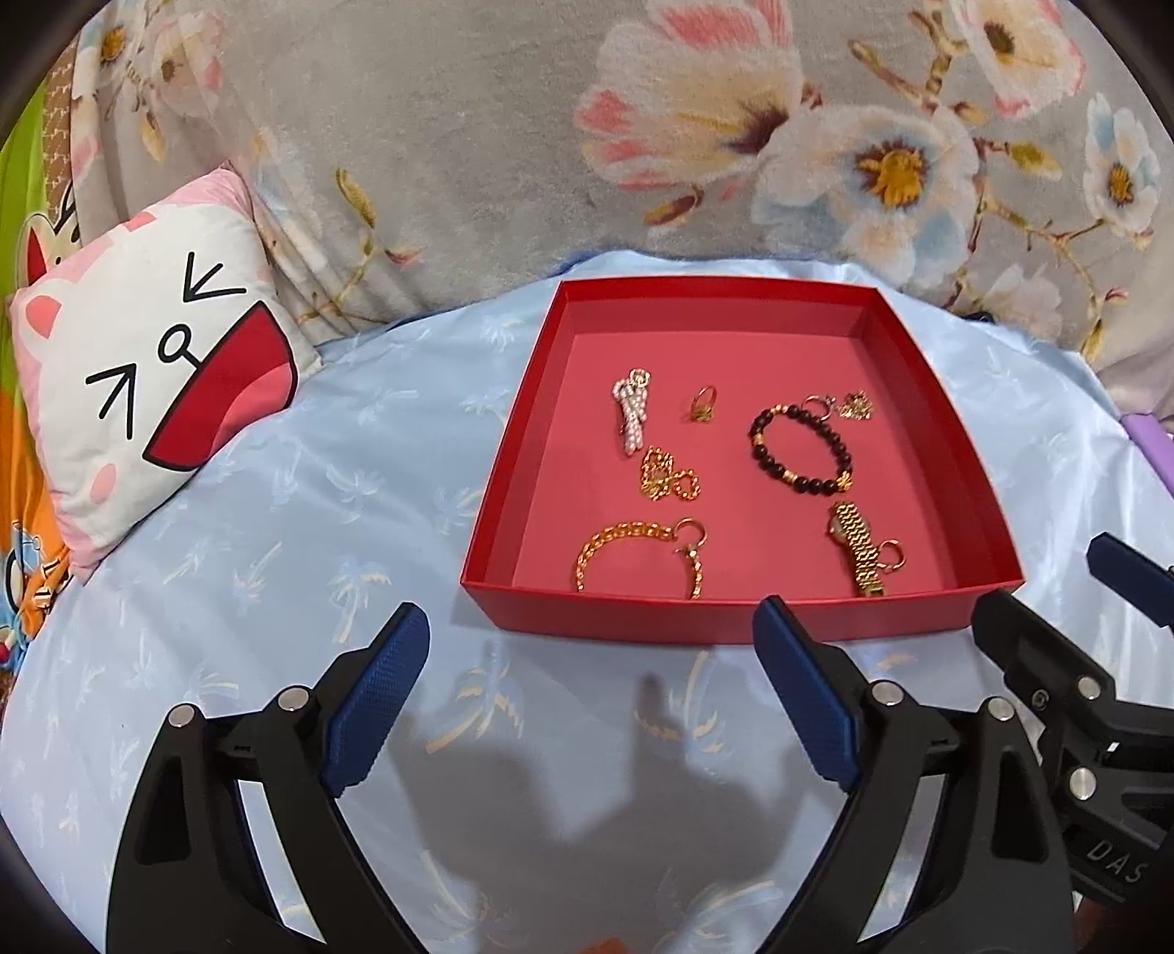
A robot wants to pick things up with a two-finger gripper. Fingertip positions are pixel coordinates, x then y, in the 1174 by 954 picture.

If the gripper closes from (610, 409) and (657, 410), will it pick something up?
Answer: Yes

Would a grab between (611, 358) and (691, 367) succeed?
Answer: No

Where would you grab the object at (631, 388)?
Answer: [[603, 413], [663, 415]]

